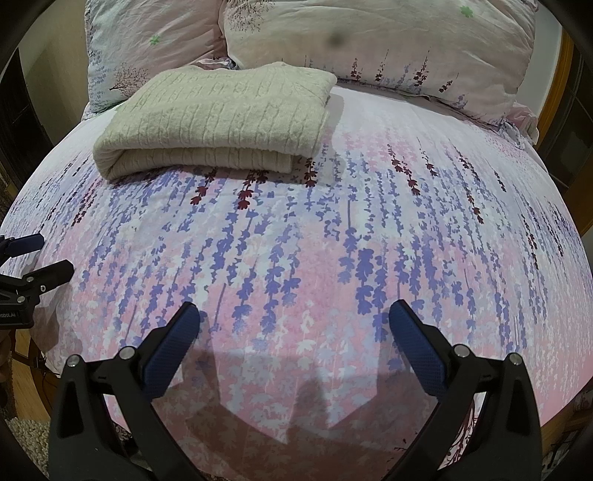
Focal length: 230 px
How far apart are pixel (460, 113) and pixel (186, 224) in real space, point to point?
460mm.
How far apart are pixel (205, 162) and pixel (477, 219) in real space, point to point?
234mm.
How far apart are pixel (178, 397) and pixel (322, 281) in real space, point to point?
102mm.
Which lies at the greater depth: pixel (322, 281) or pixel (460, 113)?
Pixel (460, 113).
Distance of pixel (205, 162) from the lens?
163mm.
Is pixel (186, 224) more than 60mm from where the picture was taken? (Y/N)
Y.
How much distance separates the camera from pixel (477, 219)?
150mm.
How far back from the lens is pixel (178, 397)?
85mm.
